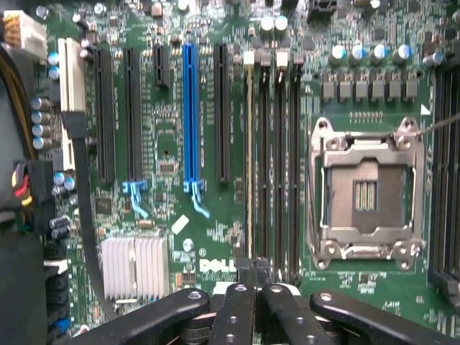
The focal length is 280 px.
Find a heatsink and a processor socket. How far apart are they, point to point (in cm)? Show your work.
Heatsink: pixel (134, 262), depth ≈ 19.7 cm
Processor socket: pixel (366, 175), depth ≈ 18.7 cm
Offset in the image plane ≈ 16.9 cm
Depth offset = 19.7 - 18.7 = 1.0 cm
Total distance = √(offset in the image plane² + depth offset²) = √(16.9² + 1.0²) = 16.9 cm
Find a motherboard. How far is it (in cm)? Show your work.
Position in the image: (256, 127)
Opposite edges: (53, 168), (437, 168)
Apparent span = 437 - 53 = 384 px
Physical span ≈ 26.3 cm
Depth = focal length · physical span / apparent span = 280 · 26.3 / 384 = 19.2 cm
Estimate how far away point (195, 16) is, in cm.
19.1
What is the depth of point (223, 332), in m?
0.077
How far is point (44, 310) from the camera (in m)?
0.184
